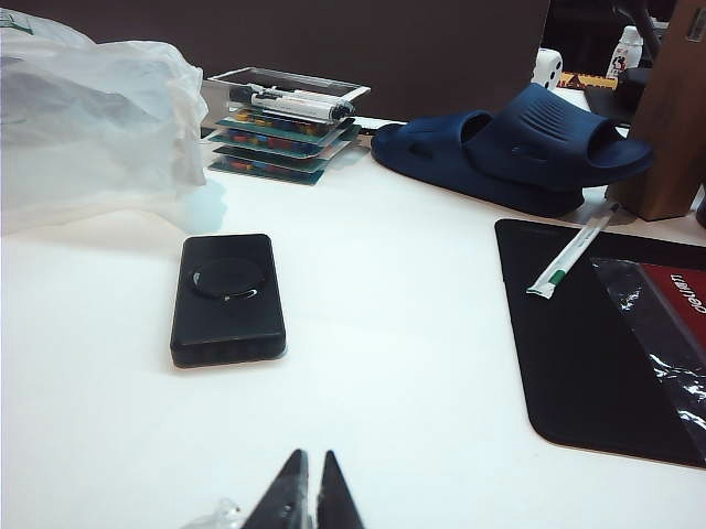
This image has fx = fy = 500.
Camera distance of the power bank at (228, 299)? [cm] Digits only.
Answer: 34.2
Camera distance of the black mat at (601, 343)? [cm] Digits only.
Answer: 35.7
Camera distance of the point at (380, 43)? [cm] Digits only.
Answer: 68.4
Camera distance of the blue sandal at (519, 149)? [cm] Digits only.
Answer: 52.5
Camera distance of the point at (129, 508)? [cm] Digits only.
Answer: 23.1
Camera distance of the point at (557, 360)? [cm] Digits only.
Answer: 33.8
